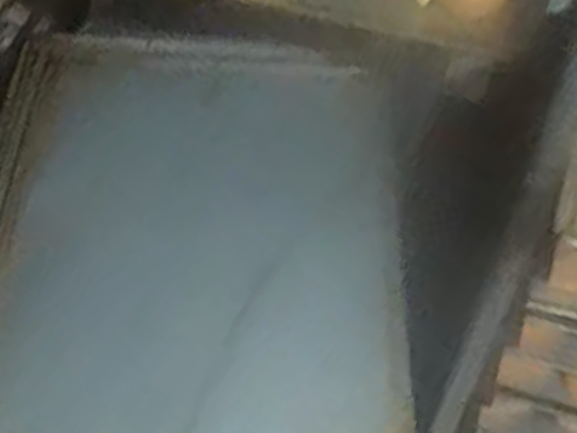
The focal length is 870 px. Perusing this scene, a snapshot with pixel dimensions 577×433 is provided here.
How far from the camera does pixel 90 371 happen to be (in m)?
0.641

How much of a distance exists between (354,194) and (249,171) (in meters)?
0.098

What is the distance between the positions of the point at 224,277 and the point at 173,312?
53 millimetres

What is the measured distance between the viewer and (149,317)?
67.8 centimetres

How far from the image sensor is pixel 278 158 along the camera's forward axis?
0.795m

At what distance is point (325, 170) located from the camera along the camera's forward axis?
0.785 meters

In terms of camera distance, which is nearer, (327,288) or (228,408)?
(228,408)

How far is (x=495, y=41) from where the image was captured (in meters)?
0.698

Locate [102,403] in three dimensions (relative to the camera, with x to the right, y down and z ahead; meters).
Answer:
(-0.136, 0.136, 0.622)

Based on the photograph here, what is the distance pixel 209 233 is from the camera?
0.739m

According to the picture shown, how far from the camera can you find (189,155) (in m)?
0.793

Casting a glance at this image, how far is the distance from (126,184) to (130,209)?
2.7cm

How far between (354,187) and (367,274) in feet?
0.317

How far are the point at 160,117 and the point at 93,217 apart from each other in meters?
0.132

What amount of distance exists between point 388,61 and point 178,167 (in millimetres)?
254

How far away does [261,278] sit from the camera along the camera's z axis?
2.316 feet

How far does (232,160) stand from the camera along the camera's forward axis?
792 mm

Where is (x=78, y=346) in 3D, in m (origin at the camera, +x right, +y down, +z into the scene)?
(-0.161, 0.099, 0.657)

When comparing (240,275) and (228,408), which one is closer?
(228,408)

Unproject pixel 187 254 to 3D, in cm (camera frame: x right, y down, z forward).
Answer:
(-8.5, 3.2, 72.6)
